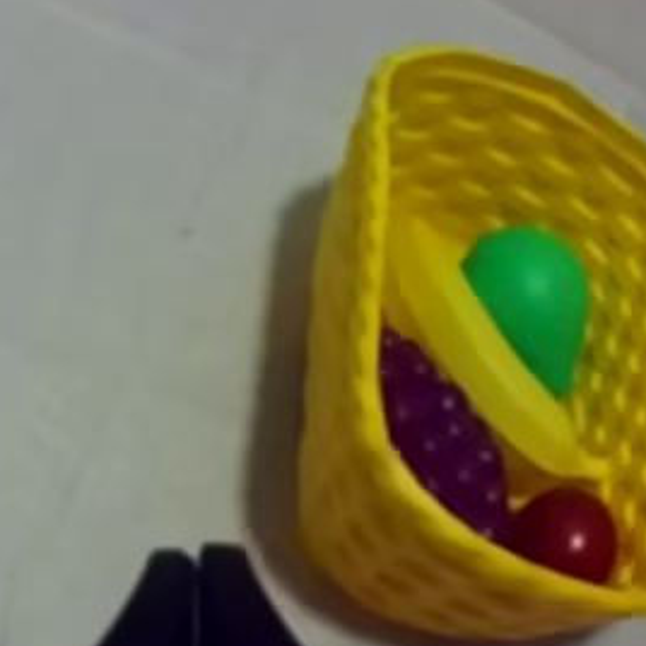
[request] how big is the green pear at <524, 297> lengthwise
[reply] Probably 6.6 centimetres.
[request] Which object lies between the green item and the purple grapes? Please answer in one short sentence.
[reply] A yellow banana lies between the green item and the purple grapes.
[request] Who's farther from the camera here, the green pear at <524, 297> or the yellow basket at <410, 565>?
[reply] The green pear is the farther one.
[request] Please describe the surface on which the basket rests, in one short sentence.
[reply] The basket rests on a plain, pale greyish surface.
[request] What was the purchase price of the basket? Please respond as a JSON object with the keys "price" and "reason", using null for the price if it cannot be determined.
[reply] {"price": null, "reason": "The purchase price cannot be determined from the photo."}
